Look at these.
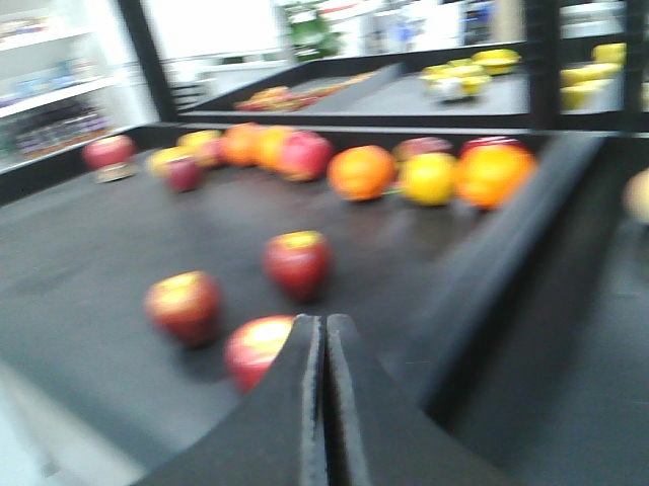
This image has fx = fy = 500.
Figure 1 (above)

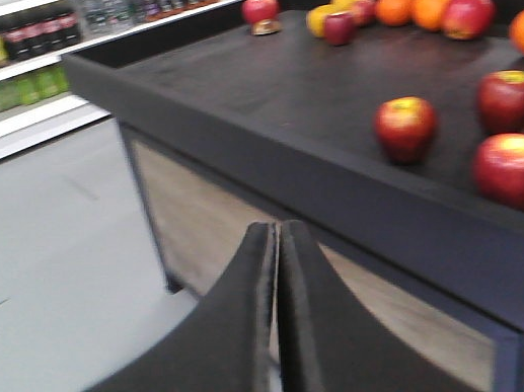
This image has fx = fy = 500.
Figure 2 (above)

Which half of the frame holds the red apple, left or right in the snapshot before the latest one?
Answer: Left
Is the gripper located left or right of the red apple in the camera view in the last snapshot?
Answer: Left
